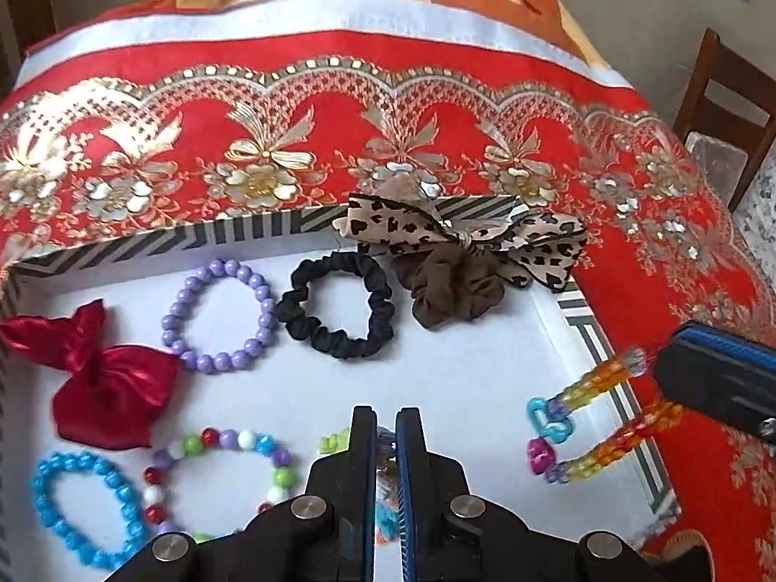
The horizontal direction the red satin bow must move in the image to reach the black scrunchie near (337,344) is right.
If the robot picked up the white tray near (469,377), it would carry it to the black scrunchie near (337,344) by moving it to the left in the frame.
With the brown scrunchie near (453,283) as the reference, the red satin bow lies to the left in the picture.
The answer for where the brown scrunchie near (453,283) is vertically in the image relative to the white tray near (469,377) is up.
